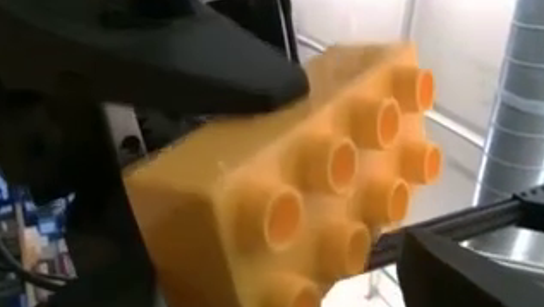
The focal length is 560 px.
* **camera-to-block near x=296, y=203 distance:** 8.4 cm
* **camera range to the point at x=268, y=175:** 8.4 cm
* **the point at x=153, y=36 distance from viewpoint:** 11.5 cm
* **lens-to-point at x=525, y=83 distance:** 185.5 cm
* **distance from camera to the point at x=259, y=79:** 10.1 cm
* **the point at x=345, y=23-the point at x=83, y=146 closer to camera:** the point at x=83, y=146
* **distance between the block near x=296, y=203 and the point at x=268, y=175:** 0.6 cm
